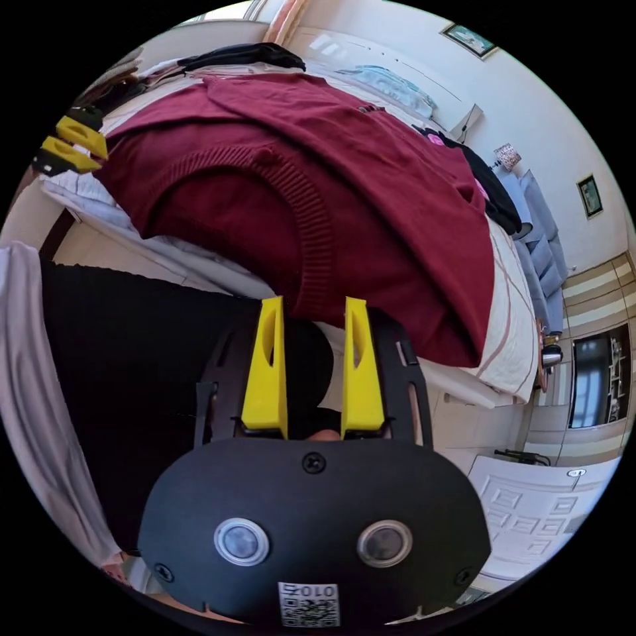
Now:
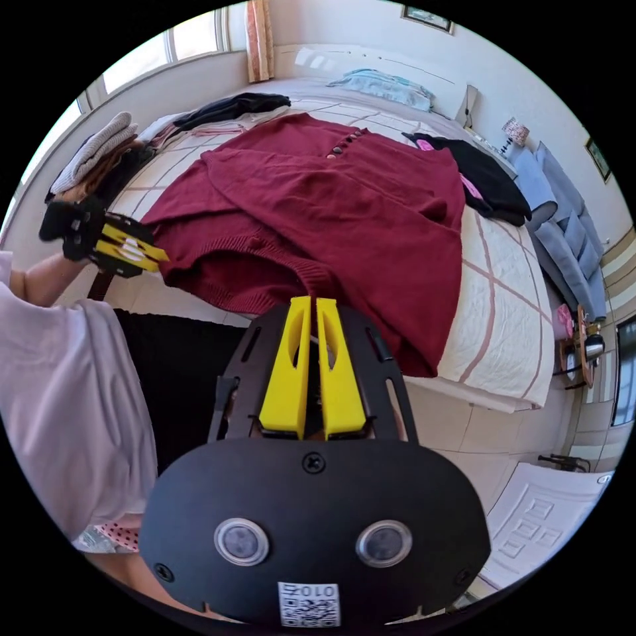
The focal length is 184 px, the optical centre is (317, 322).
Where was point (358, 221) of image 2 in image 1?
[400, 171]
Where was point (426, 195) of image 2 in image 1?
[451, 178]
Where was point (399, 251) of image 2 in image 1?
[444, 216]
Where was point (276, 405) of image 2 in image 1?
moved
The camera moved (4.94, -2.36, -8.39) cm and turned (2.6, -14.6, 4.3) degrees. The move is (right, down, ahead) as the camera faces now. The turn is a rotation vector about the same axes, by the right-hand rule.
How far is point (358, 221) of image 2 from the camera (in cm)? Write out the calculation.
Match in image 1: (400, 171)
Lens distortion: too large to triangulate
Depth by eye ≈ 19.5 cm
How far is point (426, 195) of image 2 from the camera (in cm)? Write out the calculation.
Match in image 1: (451, 178)
Lens distortion: too large to triangulate
Depth by eye ≈ 21.4 cm
